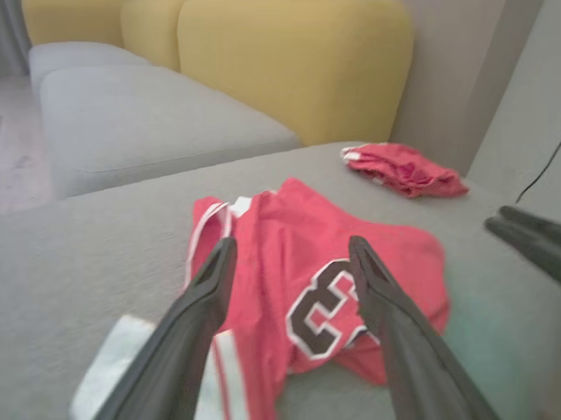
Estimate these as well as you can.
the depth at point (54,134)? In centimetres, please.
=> Approx. 67.0 cm
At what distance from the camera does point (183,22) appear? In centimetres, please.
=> Approx. 136.0 cm
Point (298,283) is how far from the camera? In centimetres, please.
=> Approx. 20.6 cm
